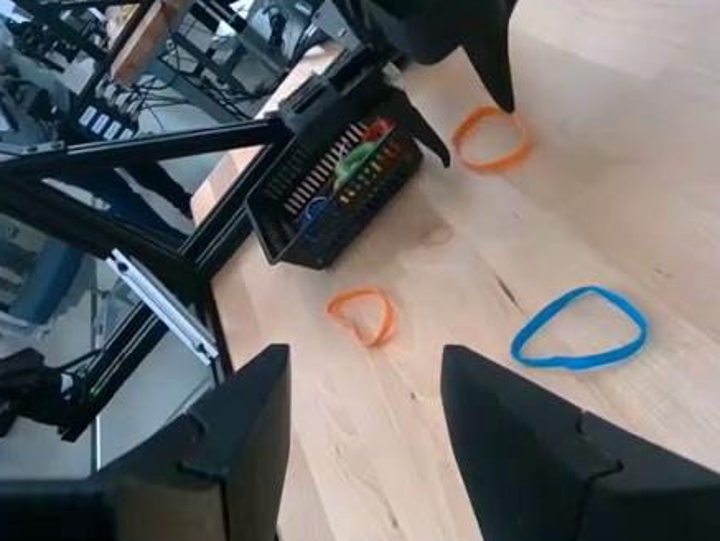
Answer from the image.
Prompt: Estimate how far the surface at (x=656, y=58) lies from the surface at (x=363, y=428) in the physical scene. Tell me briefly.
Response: Around 12 in.

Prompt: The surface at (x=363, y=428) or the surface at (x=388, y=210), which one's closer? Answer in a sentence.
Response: The surface at (x=363, y=428) sits closer.

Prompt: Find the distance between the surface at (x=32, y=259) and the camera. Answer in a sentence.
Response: It's roughly 95 in from the lens.

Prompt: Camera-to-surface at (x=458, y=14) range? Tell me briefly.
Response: 10 in.

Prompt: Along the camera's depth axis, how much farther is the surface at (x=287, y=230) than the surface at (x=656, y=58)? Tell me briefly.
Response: By about 6 in.

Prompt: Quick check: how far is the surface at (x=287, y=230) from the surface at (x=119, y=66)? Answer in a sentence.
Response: The distance is about 56 in.

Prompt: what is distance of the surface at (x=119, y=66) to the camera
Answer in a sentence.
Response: I'd estimate 63 in.

